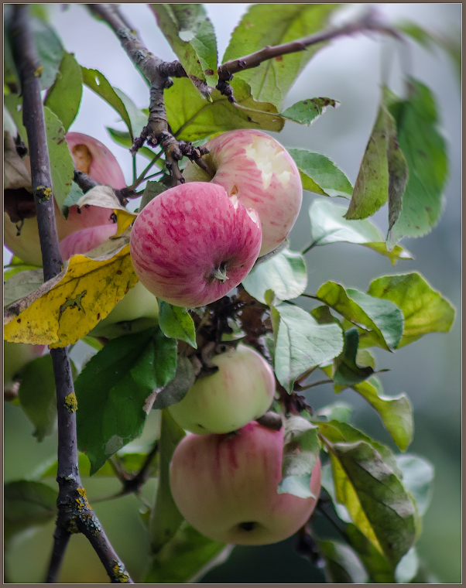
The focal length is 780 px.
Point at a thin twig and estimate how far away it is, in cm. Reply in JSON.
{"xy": [62, 364], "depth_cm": 31.6}
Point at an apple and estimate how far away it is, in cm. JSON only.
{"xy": [238, 487], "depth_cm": 38.6}
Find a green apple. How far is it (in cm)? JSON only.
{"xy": [227, 394], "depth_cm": 36.8}
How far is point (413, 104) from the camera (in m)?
0.259
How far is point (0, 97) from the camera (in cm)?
32.0
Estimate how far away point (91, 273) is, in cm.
31.7
